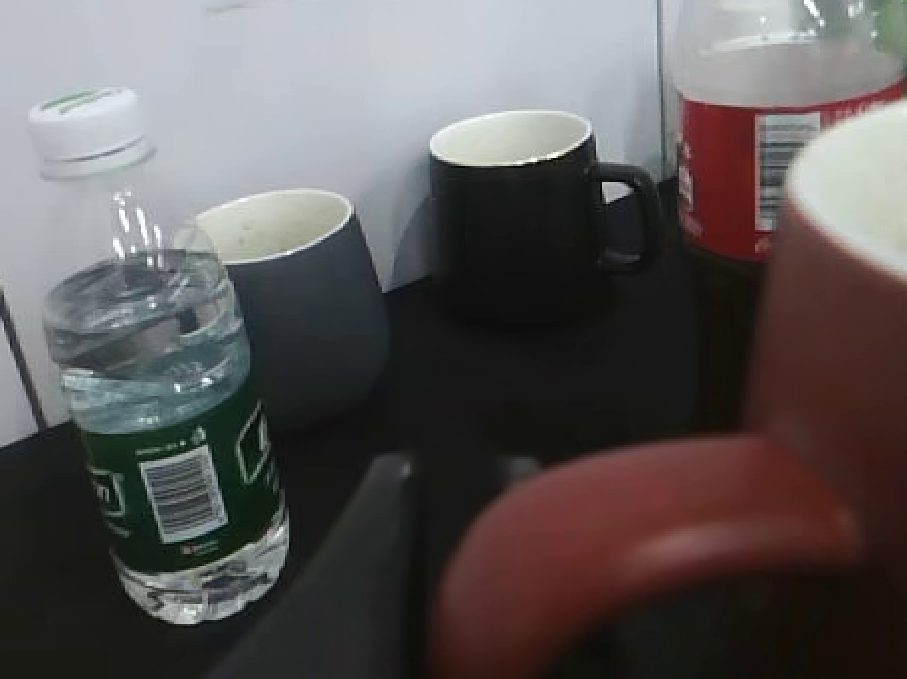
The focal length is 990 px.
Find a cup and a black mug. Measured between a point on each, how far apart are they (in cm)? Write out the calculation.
Cup: pixel (332, 356), depth ≈ 39.9 cm
Black mug: pixel (520, 174), depth ≈ 42.9 cm
Difference across the image ≈ 10.9 cm
Depth difference = 42.9 - 39.9 = 3.0 cm
Straight-line distance = √(difference across the image² + depth difference²) = √(10.9² + 3.0²) = 11.3 cm
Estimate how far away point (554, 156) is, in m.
0.430
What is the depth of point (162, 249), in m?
0.289
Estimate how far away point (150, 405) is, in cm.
28.8
